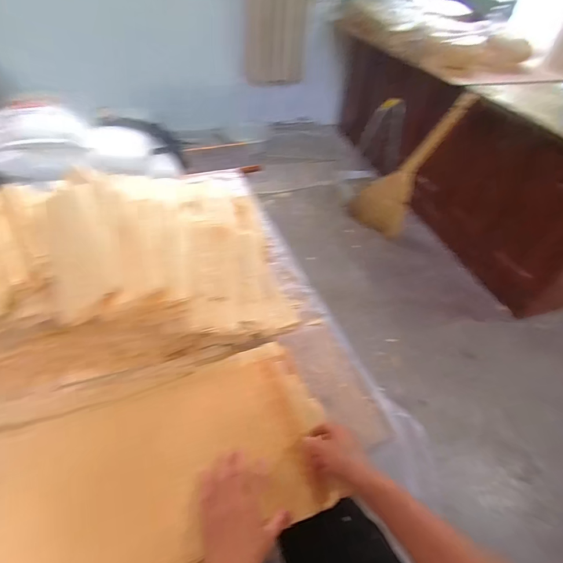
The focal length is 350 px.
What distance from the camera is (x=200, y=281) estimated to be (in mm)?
695

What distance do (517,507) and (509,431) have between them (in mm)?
213

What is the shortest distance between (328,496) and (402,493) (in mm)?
156

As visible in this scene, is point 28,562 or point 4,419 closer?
point 28,562

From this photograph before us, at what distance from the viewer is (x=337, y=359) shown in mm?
753

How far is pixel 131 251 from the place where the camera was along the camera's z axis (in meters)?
0.60

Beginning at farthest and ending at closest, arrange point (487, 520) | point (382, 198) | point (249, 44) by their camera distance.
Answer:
1. point (249, 44)
2. point (382, 198)
3. point (487, 520)

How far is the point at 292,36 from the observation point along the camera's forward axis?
2059 millimetres

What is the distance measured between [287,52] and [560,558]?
8.430 ft

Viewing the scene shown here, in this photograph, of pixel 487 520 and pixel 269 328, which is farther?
pixel 487 520

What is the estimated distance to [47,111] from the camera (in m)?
1.72

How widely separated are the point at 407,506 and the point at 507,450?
2.913 ft

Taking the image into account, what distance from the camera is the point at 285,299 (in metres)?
0.83

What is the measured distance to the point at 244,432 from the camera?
613mm

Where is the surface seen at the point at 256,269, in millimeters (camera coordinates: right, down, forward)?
(-58, -28, 812)

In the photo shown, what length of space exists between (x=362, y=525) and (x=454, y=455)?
2.543 feet

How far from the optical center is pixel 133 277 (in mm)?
579

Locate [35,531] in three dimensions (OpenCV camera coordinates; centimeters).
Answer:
(-39.1, 39.6, 55.1)

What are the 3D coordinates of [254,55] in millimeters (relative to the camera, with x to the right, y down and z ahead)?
(-174, -1457, 2244)

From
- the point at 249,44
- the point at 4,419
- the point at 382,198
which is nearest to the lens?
the point at 4,419

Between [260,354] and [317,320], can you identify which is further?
[317,320]

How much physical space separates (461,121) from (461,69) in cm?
34.0

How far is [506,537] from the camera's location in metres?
1.07
